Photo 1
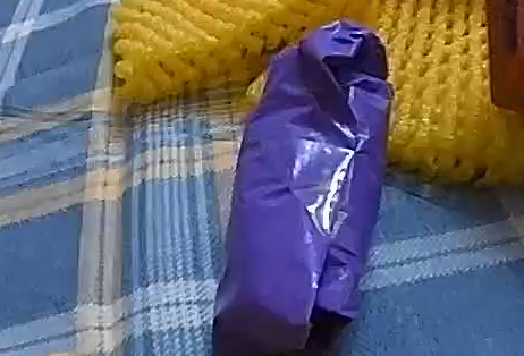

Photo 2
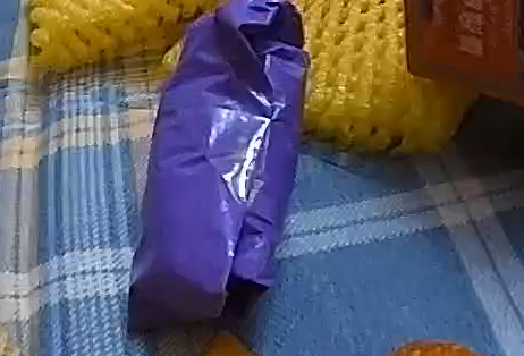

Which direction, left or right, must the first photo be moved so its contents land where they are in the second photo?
Left.
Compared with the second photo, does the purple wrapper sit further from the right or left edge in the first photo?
Left.
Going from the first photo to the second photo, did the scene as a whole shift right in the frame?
No.
